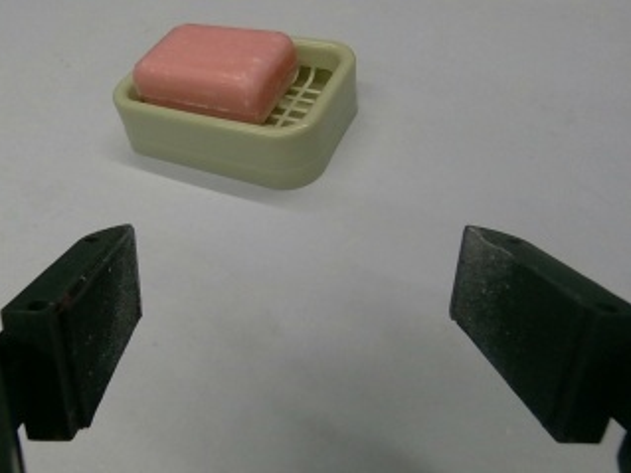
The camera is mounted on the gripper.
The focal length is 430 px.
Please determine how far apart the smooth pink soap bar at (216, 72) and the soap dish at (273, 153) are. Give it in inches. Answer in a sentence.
The distance is about 2.1 in.

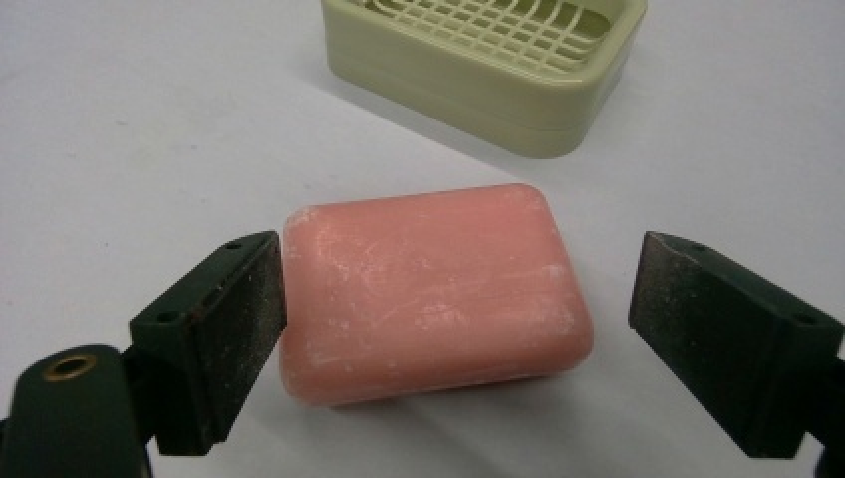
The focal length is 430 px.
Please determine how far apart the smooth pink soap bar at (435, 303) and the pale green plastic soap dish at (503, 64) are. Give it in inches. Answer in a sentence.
The distance is about 3.6 in.

